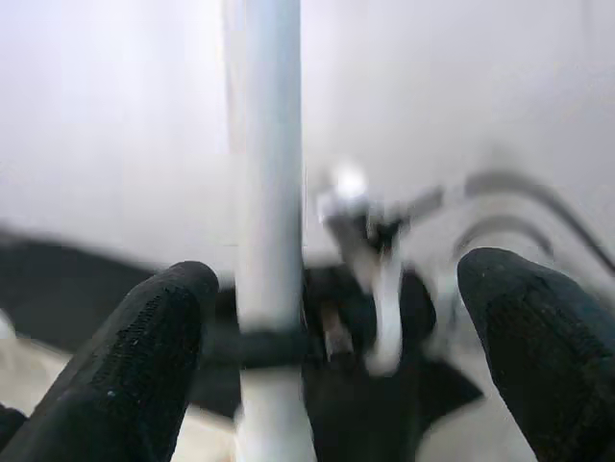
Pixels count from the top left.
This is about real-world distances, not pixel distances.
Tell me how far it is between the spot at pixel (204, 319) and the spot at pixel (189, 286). About 0.8 cm
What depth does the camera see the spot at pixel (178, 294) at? About 8.0 cm
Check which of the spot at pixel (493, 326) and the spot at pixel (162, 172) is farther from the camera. The spot at pixel (162, 172)
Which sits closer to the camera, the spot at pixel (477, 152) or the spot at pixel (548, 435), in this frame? The spot at pixel (548, 435)
